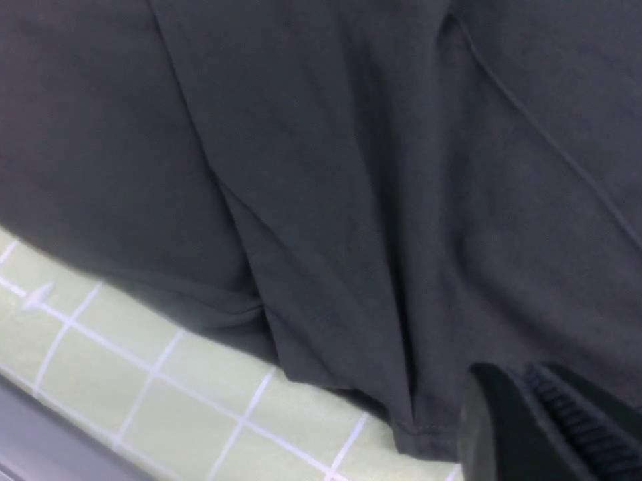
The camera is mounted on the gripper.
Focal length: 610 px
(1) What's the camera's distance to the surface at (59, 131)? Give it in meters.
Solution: approx. 0.312 m
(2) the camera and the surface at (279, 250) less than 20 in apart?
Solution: yes
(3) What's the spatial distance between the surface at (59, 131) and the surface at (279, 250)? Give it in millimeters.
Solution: approx. 131 mm
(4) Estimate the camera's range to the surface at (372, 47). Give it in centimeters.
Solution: approx. 31.6 cm
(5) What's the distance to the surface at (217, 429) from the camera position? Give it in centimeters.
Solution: approx. 29.6 cm
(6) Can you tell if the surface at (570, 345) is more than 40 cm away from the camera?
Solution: no
